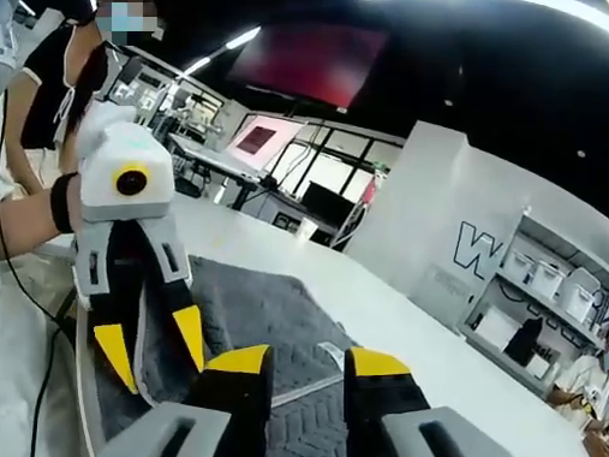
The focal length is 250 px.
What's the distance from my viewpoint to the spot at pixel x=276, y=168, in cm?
552.8
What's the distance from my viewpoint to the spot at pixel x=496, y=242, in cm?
213.3
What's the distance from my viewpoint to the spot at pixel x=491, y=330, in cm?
162.9
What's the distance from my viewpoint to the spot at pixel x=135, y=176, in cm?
13.9
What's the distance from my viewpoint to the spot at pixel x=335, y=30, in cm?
68.9
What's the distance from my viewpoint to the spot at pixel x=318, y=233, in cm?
297.1
